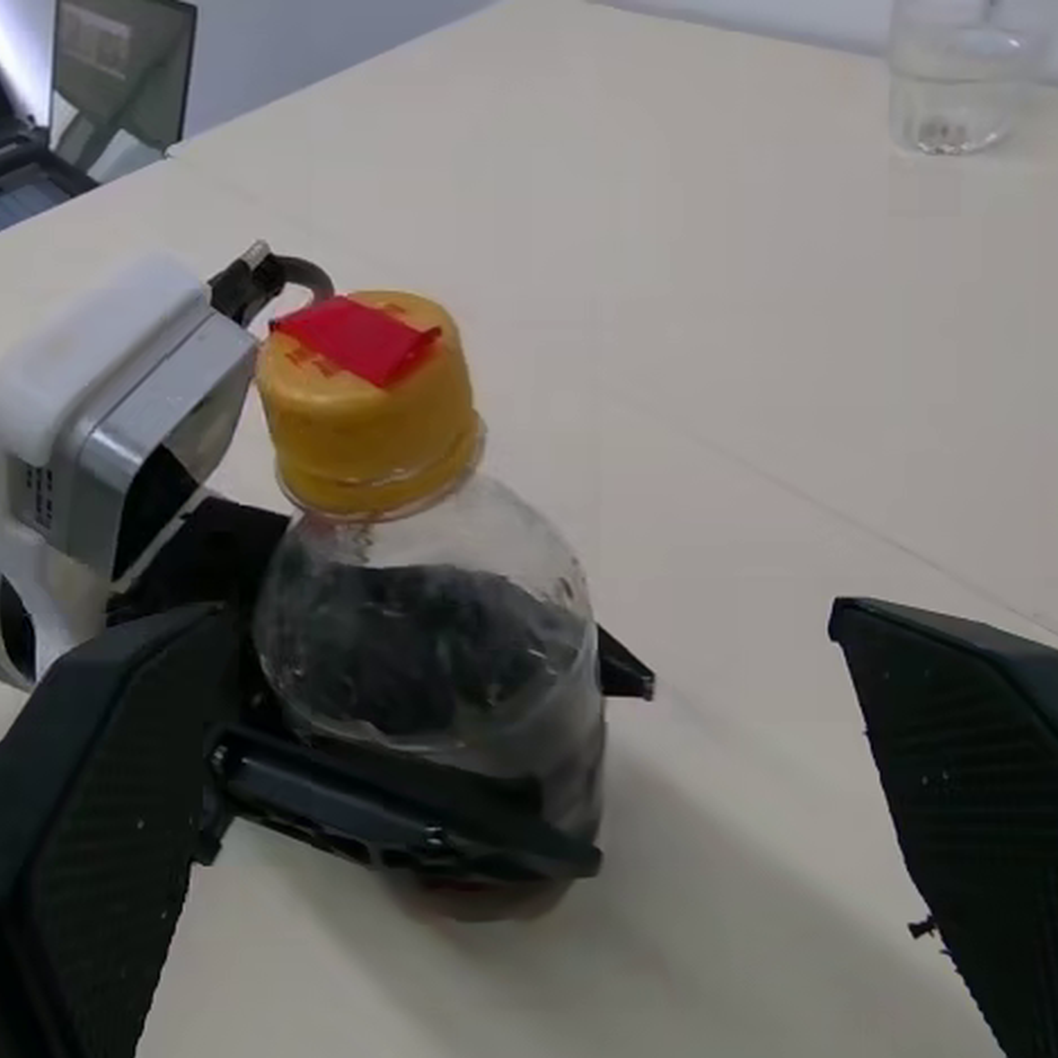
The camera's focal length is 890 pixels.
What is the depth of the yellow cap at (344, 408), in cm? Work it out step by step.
Physical span ≈ 2.8 cm
Endpoints: (270, 427), (467, 378)
Apparent span = sqrt((467 - 270)^2 + (427 - 378)^2) = 203 px
Distance = focal length * physical span / apparent span = 890 * 2.8 / 203 = 12.3 cm
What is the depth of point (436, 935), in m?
0.235
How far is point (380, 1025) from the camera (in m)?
0.221
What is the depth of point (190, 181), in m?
0.639
